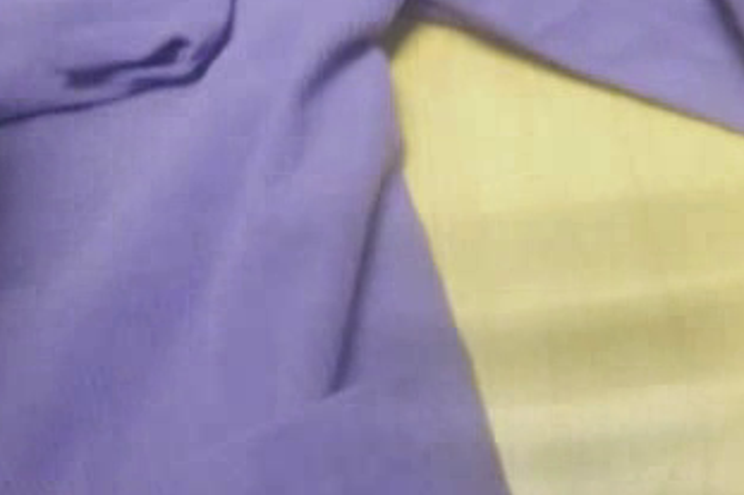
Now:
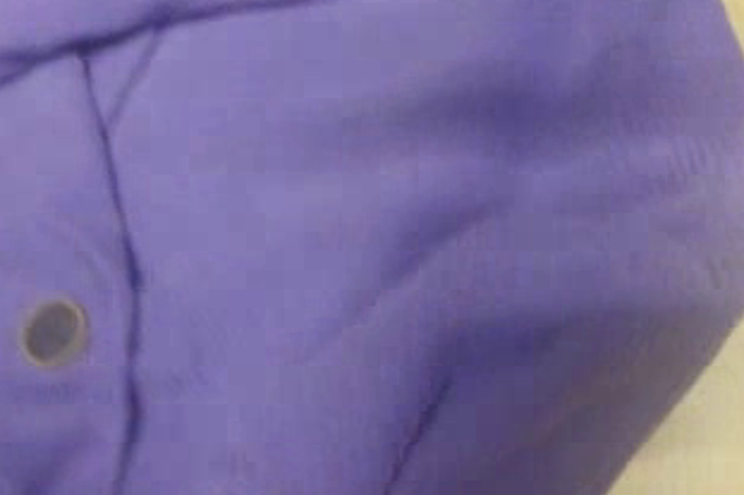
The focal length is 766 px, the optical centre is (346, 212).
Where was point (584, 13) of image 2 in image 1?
[269, 103]
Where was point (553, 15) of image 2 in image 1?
[247, 107]
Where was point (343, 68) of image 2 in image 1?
[100, 158]
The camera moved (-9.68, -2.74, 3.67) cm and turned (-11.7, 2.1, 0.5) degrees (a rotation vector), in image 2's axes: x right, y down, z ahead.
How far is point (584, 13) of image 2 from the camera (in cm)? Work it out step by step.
Same point in image 1: (269, 103)
Lens distortion: too large to triangulate
Depth ≈ 19.0 cm
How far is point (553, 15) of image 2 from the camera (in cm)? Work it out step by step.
Same point in image 1: (247, 107)
Lens distortion: too large to triangulate
Depth ≈ 19.3 cm
